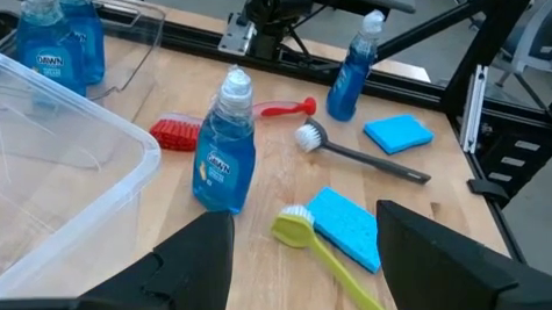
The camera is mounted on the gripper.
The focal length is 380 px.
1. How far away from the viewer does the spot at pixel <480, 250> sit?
7.4 cm
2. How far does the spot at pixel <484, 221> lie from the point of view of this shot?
51.5 cm
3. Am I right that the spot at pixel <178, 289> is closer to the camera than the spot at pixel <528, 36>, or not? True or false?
true
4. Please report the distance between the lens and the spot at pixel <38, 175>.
40.8 cm
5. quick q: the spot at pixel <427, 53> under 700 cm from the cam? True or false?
true
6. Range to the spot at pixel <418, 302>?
8.2 cm
